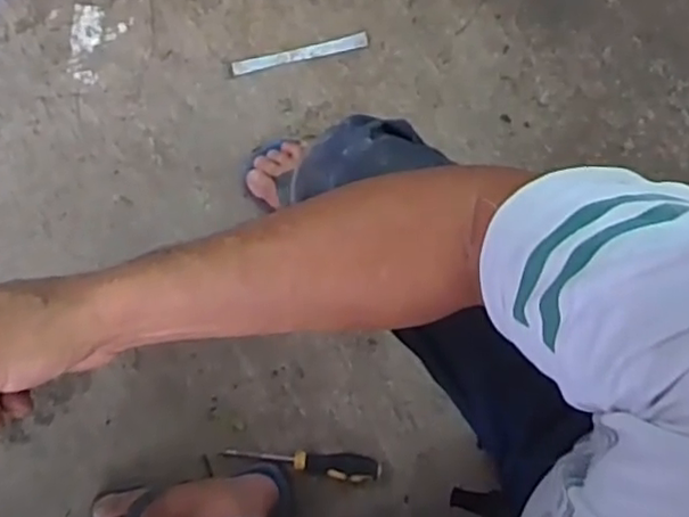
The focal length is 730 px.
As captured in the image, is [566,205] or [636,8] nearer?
[566,205]

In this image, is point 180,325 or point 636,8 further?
point 636,8

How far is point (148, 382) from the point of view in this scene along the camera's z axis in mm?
964

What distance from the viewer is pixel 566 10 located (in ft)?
3.24

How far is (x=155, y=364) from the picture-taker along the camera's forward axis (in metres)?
0.96

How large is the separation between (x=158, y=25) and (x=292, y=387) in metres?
0.51

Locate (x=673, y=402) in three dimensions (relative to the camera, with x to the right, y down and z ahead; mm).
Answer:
(108, 47, 243)

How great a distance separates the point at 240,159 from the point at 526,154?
38.1cm

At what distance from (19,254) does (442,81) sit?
1.983ft

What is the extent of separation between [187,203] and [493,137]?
41.6cm

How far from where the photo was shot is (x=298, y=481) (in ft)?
3.16

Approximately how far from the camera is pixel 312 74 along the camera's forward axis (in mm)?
967

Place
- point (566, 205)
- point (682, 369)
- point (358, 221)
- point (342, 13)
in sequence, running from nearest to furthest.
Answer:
point (682, 369), point (566, 205), point (358, 221), point (342, 13)

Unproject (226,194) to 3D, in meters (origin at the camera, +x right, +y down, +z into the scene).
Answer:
(-0.156, -0.085, 0.957)

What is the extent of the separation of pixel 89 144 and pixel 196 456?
0.43 metres

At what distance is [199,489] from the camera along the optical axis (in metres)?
0.88

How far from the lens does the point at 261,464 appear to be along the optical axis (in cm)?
96.7

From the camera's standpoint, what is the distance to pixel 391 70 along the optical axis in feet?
3.18

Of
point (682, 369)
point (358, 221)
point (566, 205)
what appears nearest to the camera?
point (682, 369)

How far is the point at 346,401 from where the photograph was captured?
97.4 centimetres

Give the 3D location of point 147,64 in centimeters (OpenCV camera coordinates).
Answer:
(-25.9, -25.5, 94.9)

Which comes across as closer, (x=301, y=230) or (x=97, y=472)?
(x=301, y=230)

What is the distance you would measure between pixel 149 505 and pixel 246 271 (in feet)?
1.99
